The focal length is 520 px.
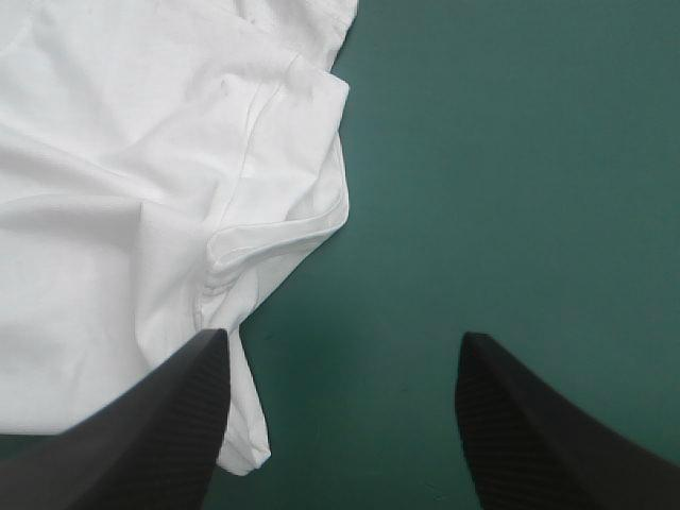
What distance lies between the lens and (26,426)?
0.943 ft

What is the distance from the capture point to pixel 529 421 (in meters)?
0.083

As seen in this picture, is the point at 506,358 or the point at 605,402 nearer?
the point at 506,358

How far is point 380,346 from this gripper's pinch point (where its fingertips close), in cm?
20.3

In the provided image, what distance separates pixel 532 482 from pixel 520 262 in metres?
0.268

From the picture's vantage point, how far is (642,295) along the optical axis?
13.24 inches

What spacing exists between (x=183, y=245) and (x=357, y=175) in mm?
119

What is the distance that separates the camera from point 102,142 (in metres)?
0.316

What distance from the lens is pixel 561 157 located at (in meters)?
0.348

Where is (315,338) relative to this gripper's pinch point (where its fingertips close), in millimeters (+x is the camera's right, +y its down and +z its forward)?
(-16, 33, 195)

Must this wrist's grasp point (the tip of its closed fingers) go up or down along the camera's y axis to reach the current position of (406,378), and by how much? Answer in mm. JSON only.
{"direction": "down", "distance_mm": 58}

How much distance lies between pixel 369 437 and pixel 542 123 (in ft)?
0.752

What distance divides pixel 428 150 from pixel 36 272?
0.248 m

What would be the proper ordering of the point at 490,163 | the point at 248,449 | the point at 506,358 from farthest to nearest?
the point at 490,163 > the point at 248,449 > the point at 506,358

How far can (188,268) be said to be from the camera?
0.277 metres

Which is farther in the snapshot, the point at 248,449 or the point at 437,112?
the point at 437,112

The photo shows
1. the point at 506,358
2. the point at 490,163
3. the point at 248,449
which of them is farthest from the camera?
the point at 490,163

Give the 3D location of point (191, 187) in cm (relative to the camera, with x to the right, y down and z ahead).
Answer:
(-8.8, -2.6, 31.6)

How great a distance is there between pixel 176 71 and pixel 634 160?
303 millimetres

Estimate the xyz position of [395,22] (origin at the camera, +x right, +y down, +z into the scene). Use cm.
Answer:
(3.8, -13.9, 35.5)

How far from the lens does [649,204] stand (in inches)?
13.65

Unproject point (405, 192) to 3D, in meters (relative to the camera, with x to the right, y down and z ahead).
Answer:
(0.043, -0.024, 0.337)

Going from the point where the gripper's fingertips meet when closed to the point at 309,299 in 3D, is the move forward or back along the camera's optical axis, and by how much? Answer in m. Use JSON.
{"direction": "forward", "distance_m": 0.199}

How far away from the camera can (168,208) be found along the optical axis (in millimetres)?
291

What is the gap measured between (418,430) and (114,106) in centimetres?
26.7

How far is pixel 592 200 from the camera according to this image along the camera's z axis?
0.345 metres
